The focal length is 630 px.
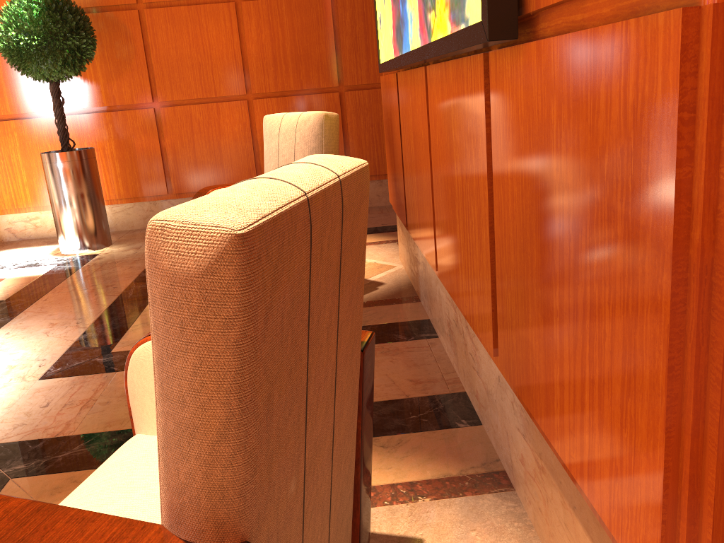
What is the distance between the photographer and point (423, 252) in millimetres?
2803

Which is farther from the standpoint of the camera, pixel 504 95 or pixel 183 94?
pixel 183 94

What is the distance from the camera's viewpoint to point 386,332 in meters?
2.80

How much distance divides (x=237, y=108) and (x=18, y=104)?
1.83 meters

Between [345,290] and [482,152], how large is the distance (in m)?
0.66

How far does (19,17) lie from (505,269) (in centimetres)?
435

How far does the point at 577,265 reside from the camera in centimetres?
100

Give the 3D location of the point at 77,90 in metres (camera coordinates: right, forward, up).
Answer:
(-2.41, 5.30, 1.32)

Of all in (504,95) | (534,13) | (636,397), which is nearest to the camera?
(636,397)

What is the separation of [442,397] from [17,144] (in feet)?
15.6

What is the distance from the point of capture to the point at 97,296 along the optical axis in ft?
12.2

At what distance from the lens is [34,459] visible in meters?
2.01

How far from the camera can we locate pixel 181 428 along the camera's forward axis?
69cm

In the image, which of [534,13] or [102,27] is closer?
[534,13]

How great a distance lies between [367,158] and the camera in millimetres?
5617

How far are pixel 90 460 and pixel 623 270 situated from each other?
178 centimetres

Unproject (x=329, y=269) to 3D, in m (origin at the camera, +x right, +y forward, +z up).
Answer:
(-0.05, 0.93, -0.03)

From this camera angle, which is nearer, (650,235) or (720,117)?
(720,117)

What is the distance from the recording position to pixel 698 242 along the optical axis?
70 centimetres

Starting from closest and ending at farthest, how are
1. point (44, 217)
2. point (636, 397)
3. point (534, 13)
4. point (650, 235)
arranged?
point (650, 235)
point (636, 397)
point (534, 13)
point (44, 217)

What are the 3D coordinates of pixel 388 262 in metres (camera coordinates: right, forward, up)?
(0.17, 3.90, -0.10)

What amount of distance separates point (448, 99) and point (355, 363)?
0.98 metres

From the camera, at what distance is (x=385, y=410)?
6.99 feet
